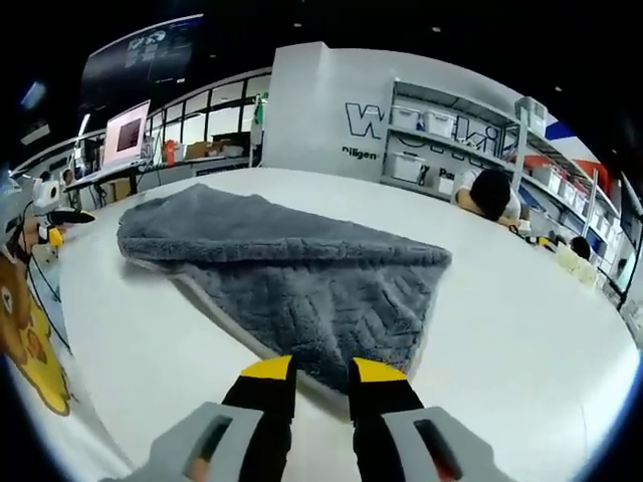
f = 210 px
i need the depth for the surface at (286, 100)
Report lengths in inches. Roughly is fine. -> About 87 inches from the camera.
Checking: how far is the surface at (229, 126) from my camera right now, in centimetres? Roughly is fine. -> Somewhere near 323 centimetres.
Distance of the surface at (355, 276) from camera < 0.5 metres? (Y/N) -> Y
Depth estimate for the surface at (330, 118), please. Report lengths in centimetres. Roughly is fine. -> Approximately 224 centimetres.
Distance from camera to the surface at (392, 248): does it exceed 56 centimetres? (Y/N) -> N
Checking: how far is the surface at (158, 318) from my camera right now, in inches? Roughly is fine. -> 6 inches from the camera.
